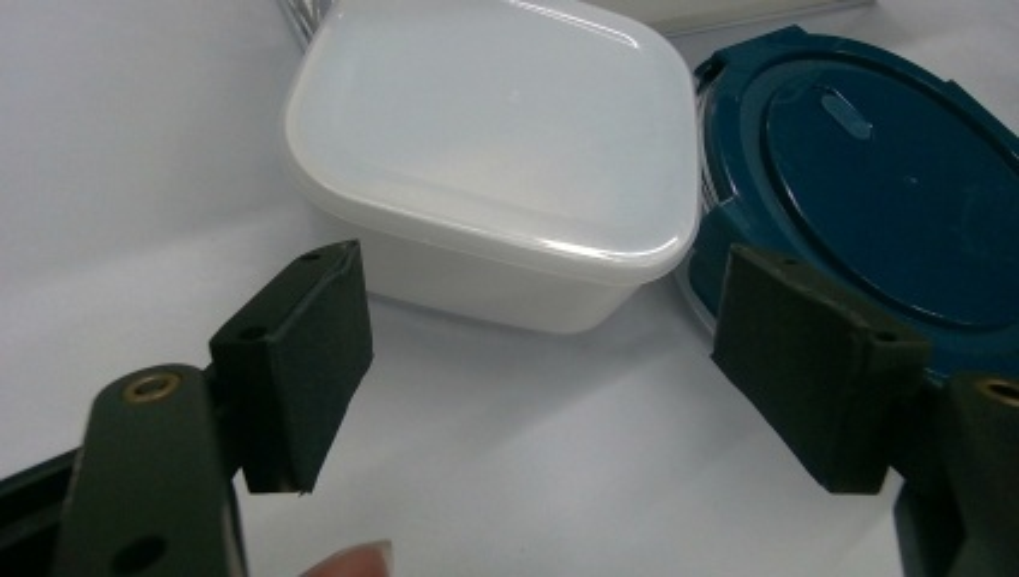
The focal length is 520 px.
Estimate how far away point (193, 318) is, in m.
0.169
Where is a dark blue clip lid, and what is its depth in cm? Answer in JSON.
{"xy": [883, 181], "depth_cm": 17.6}
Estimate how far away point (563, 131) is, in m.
0.160
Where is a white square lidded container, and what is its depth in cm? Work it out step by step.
Position in the image: (498, 157)
Opposite edges: (294, 167), (698, 167)
Size in pixels = 698 − 294 = 404 px
Real size ≈ 11.9 cm
Distance from the camera = focal length × real size ÷ size in pixels = 520 × 11.9 ÷ 404 = 15.3 cm
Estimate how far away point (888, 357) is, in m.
0.073
